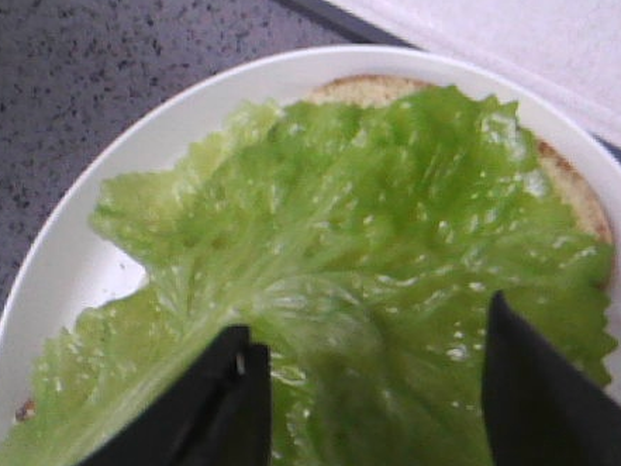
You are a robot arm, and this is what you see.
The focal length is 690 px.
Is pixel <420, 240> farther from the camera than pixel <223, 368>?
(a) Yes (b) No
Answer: (a)
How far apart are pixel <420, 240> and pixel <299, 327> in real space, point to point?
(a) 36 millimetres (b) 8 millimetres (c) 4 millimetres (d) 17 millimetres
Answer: (a)
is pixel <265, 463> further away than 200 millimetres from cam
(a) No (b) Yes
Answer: (a)
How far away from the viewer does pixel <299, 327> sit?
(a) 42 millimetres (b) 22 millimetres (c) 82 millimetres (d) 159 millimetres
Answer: (d)
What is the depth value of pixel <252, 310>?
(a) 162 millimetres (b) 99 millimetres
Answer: (a)
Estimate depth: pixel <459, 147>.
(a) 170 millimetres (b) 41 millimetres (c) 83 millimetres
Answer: (a)
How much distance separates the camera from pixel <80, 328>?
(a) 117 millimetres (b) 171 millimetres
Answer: (b)
